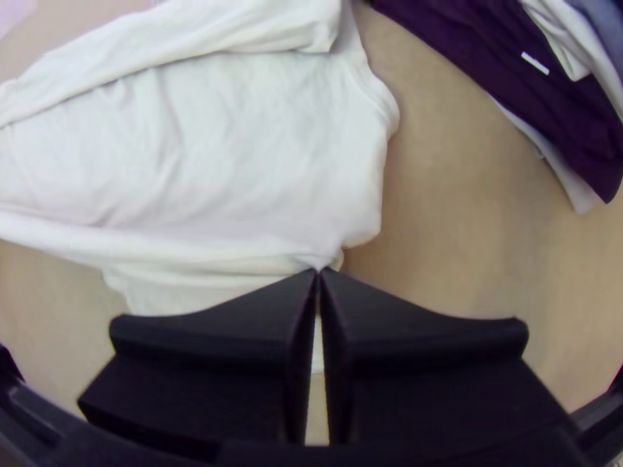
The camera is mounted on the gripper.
Prompt: Depth reading at the point at (333, 97)? Measure in inches. Just the number.
Response: 7.9

Prompt: what is distance of the point at (407, 278) to the camera
Measure in inches. Just the number.
Response: 8.4

Prompt: Work out how far the point at (158, 107) is from the point at (421, 243). Measure in inches. Just the number.
Response: 9.4

